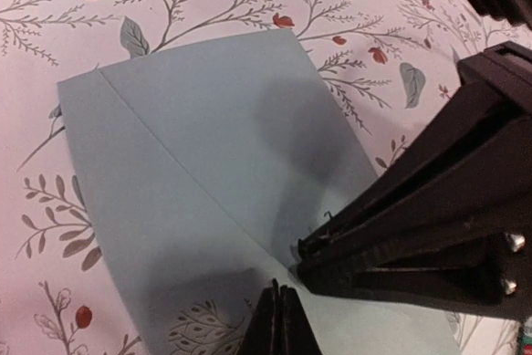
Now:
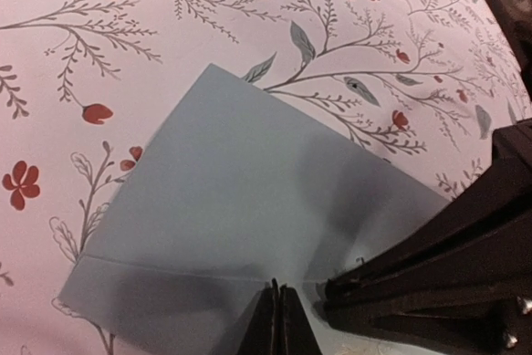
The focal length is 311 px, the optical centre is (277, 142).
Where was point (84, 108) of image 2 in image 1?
out of view
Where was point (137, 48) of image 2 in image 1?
out of view
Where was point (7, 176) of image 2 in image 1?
out of view
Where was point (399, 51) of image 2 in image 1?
[278, 16]
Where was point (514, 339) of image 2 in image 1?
on the gripper
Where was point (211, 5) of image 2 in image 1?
[37, 27]
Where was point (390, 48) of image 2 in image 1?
[263, 16]
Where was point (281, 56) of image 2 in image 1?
[104, 66]
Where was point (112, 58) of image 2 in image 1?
out of view
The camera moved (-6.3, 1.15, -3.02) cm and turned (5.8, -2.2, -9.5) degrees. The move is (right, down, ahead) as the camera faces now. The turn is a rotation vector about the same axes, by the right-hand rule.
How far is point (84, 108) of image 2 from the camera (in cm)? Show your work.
Same point in image 1: out of view, so can't triangulate
Depth by eye ≈ 10.4 cm
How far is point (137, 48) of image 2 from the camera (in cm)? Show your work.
Same point in image 1: out of view, so can't triangulate
Depth by eye ≈ 12.2 cm
